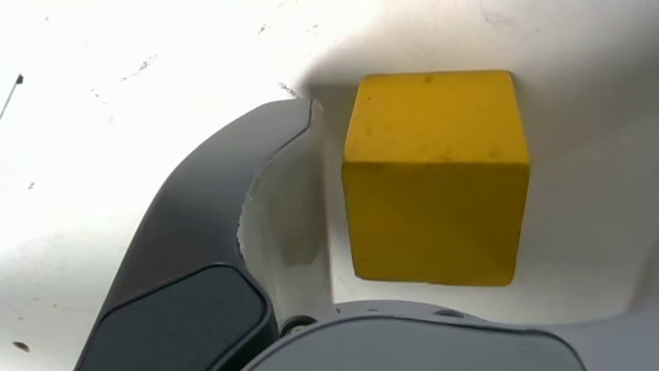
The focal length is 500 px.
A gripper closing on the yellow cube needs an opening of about 3.9 centimeters.
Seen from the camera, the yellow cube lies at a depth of 10.6 centimeters.
